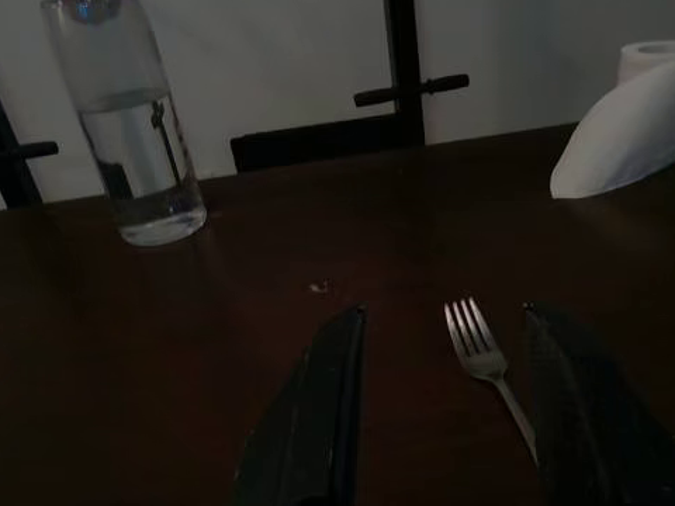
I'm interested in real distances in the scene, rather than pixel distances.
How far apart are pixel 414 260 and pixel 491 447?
17.5 cm

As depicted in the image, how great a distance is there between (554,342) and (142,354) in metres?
0.29

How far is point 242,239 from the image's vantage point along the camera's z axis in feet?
1.53

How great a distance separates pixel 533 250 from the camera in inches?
14.97

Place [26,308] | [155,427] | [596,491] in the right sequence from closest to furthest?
1. [596,491]
2. [155,427]
3. [26,308]

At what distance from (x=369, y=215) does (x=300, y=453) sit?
0.41 metres

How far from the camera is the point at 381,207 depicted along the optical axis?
48.1 cm

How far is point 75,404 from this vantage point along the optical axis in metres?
0.31

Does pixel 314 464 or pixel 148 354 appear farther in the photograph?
pixel 148 354

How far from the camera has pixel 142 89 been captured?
0.44 m

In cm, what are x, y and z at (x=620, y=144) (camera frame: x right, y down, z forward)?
(23.2, -8.9, 45.0)

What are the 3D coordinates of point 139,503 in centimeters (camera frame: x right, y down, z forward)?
(-8.2, 10.4, 24.4)

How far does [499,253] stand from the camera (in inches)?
15.17

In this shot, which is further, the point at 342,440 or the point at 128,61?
the point at 128,61

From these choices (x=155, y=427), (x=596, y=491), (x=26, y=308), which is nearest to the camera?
(x=596, y=491)

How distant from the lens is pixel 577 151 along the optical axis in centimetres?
46.2

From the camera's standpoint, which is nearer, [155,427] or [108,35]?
[155,427]

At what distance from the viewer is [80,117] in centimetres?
45.1

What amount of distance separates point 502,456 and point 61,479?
7.62 inches

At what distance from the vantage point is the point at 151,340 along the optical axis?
1.155ft

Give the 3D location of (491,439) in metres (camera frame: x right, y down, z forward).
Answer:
(0.066, 0.080, 0.241)

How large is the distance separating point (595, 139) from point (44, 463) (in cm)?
43.7

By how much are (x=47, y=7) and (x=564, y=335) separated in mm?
447
